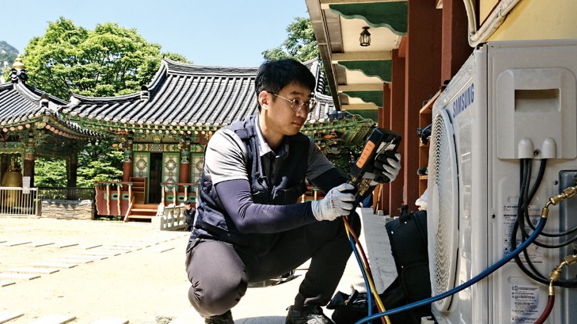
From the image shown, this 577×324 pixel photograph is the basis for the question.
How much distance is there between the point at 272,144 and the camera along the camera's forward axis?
2.22 meters

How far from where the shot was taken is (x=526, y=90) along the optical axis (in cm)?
136

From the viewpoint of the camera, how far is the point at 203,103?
16.7m

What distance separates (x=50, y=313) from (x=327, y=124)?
1122 centimetres

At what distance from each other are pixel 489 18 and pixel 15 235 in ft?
35.2

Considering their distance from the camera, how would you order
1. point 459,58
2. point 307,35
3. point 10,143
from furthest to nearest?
point 307,35 > point 10,143 > point 459,58

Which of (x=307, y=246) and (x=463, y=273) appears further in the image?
(x=307, y=246)

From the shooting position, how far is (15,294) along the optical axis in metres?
4.99

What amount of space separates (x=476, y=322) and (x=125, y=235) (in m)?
11.1

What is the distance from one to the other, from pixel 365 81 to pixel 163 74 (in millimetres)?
9837

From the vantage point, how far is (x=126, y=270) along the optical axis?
6742 millimetres

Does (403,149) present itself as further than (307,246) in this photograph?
Yes

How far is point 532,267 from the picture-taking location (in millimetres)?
1333

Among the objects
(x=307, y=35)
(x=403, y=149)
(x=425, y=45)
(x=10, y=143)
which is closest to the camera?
(x=425, y=45)

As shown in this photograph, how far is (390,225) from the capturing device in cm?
228

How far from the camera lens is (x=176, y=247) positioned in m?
9.53

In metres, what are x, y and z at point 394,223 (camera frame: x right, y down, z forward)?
(0.49, 0.28, 2.29)

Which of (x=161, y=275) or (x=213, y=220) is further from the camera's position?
(x=161, y=275)

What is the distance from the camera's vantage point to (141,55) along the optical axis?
24.9m

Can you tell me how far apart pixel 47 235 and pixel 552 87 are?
11483 mm

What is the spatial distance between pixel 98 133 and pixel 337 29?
1404 cm

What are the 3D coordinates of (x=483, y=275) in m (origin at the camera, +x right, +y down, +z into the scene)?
(0.52, 0.31, 1.34)

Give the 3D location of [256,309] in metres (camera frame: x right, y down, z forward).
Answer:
(-0.19, 0.84, 2.78)
